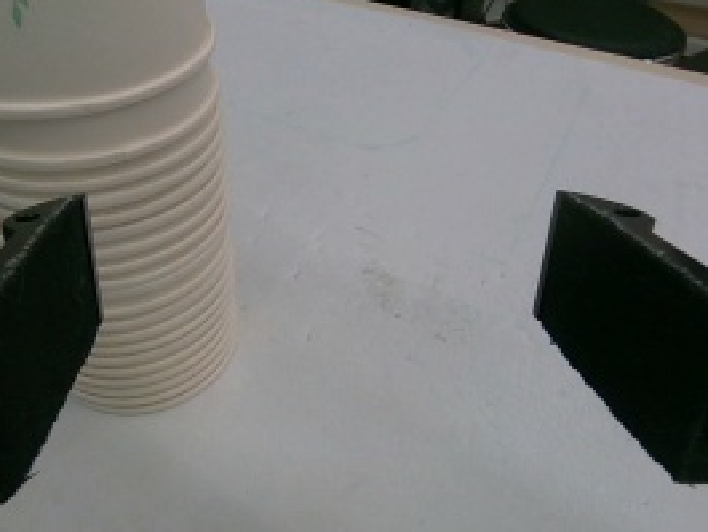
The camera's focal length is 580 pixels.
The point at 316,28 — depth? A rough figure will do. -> Roughly 44 cm.
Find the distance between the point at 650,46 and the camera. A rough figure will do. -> About 102 cm.
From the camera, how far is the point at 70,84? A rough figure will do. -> Its depth is about 12 cm.
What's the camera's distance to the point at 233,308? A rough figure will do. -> Somewhere near 20 cm.
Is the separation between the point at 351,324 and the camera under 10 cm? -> No.
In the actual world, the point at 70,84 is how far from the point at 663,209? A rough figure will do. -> Approximately 28 cm.
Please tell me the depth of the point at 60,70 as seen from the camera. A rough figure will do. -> Looks like 11 cm.
